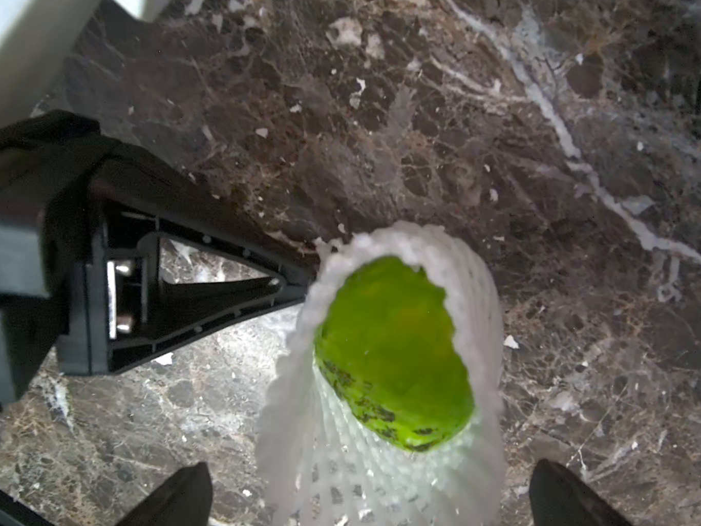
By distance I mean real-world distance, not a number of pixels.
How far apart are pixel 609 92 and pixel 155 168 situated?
0.19 m

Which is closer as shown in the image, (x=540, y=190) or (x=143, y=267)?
(x=143, y=267)

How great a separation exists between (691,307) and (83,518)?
1.208 feet

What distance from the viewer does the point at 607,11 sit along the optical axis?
15.4cm

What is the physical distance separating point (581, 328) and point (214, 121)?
210mm

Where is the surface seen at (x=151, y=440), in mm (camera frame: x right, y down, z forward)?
(-120, 101, 207)

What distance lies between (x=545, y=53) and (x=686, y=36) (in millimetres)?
58

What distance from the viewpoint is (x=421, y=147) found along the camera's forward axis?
0.17 meters

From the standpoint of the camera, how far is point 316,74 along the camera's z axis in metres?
0.17

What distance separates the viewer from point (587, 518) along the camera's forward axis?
6.6 cm

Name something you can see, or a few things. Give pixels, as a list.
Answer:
- white foam net (383, 504)

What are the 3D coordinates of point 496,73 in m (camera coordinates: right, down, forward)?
(0.068, -0.081, 0.163)

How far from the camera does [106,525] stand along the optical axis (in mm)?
217

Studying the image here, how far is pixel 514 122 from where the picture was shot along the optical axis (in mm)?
163

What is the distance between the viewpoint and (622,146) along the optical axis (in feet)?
0.52

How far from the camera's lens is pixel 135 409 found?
0.21m

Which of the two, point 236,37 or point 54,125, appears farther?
point 236,37

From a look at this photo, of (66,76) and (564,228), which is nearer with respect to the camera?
(564,228)
